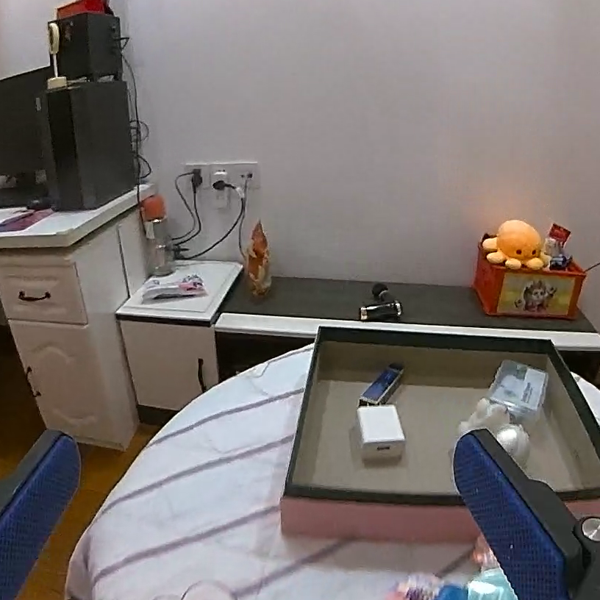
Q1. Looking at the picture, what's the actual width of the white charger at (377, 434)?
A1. My estimate is 1.9 in.

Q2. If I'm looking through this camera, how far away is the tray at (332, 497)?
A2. It's 11.7 in away.

